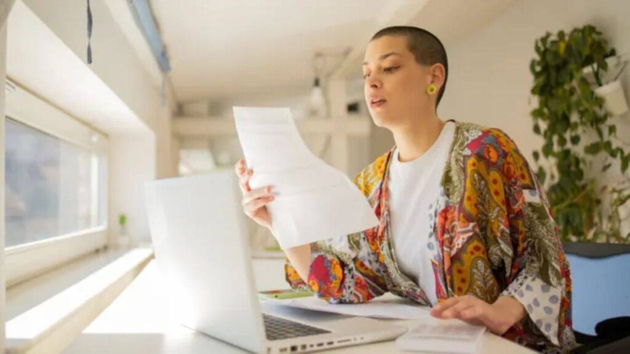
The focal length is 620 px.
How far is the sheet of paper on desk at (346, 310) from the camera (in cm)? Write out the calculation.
Opposite edges: (261, 300), (429, 313)
Physical size ~ 32.0 cm
Size in the image = sqrt((429 - 261)**2 + (313 - 300)**2) = 169 px
Distance = focal length * physical size / size in the image = 620 * 32.0 / 169 = 117.4 cm
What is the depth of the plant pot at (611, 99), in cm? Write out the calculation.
Opposite edges: (608, 83), (621, 115)
Physical size ~ 14.8 cm
Size in the image = sqrt((621 - 608)**2 + (115 - 83)**2) = 35 px
Distance = focal length * physical size / size in the image = 620 * 14.8 / 35 = 262.2 cm
